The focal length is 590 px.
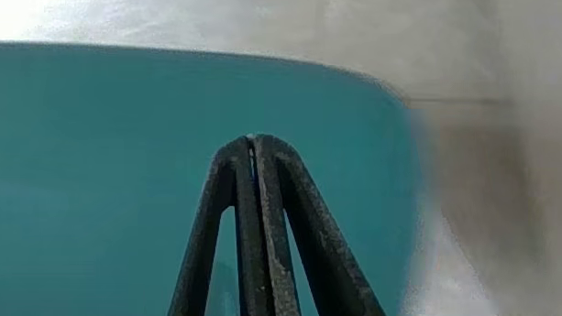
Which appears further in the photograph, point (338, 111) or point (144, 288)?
point (338, 111)

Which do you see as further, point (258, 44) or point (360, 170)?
point (258, 44)

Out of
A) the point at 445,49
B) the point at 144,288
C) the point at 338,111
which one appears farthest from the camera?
the point at 445,49

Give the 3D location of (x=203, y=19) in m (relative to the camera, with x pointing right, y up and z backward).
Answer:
(-0.192, 0.337, -1.433)

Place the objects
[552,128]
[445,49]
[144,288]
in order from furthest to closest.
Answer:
[445,49], [552,128], [144,288]

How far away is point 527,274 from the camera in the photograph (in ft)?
2.950

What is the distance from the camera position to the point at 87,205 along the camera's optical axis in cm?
25.2

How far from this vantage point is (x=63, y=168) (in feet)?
0.878

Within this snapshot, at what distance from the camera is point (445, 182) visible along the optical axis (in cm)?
102.9

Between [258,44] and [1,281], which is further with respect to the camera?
[258,44]

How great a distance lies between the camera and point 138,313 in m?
0.218

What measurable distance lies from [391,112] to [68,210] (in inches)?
6.30

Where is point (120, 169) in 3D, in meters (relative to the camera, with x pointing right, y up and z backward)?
(-0.075, -0.006, -0.265)

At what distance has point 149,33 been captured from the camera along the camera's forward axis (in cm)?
140.2

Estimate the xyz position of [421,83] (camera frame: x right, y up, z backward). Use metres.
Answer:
(0.272, 0.146, -1.214)

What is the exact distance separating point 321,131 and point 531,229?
2.535ft

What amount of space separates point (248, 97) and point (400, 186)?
86mm

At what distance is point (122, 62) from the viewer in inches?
12.48

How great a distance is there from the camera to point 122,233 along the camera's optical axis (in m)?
0.241

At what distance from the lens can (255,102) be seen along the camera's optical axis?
0.294m

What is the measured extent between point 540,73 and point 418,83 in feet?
1.083

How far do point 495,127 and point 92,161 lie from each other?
0.967 meters

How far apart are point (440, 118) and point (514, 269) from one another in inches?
13.28
